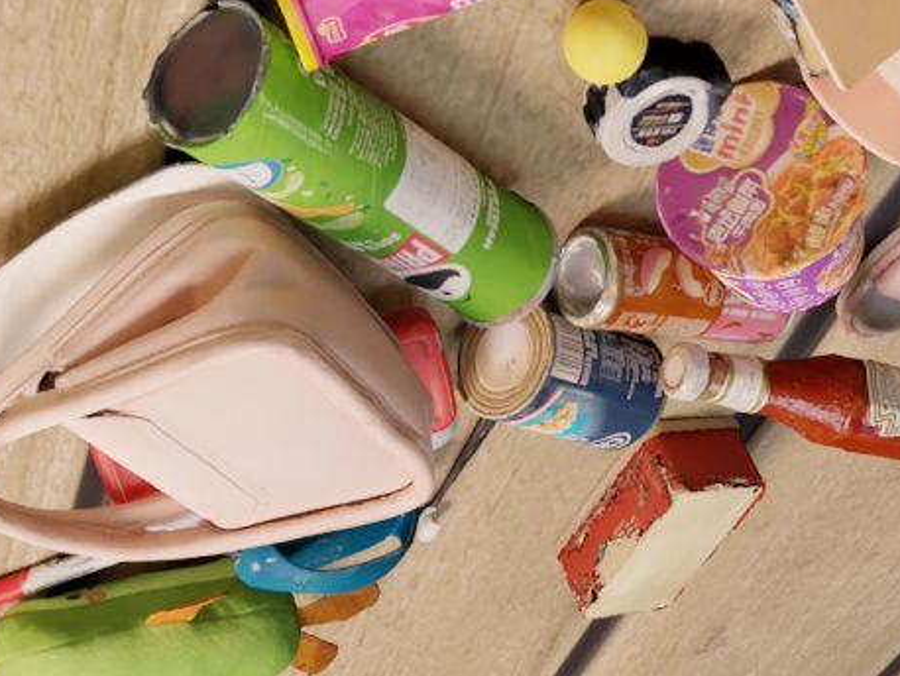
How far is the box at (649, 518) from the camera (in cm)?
127.6
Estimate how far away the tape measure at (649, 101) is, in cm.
91.2
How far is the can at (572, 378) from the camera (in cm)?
105.7
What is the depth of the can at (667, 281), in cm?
104.0
